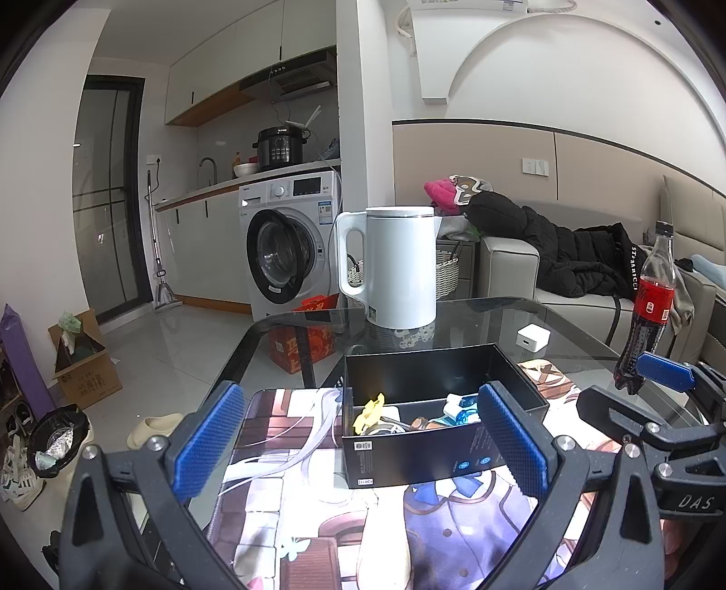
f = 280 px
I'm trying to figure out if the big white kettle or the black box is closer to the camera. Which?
The black box
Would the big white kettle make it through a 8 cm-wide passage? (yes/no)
No
